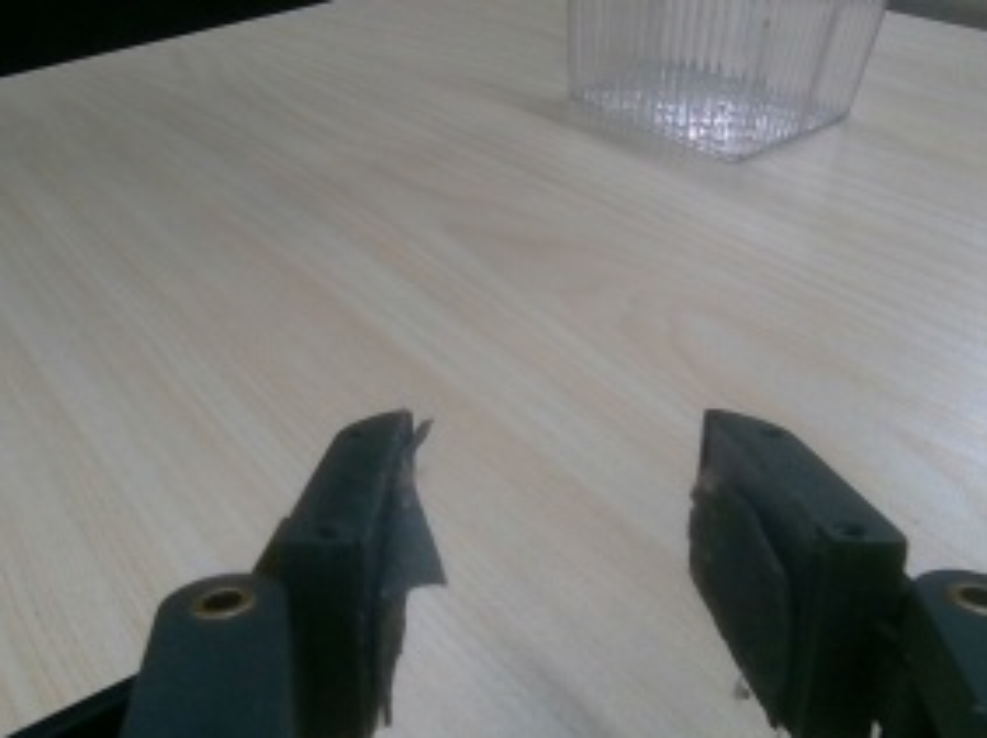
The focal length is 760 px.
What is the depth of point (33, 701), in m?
0.135
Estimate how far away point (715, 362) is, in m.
0.205
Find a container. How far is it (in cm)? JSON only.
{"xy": [726, 57], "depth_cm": 27.2}
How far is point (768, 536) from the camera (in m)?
0.082
